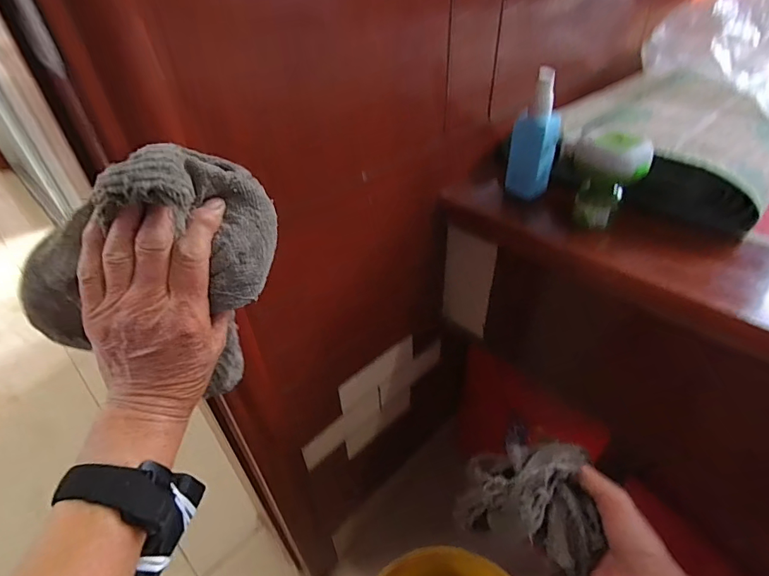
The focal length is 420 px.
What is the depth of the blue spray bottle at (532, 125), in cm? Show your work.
Edges: (552, 68), (519, 200)
Actual span ≈ 14.7 cm
Span in pixels = sqrt((552 - 519)^2 + (200 - 68)^2) = 136 px
Depth = focal length * actual span / span in pixels = 420 * 14.7 / 136 = 45.4 cm
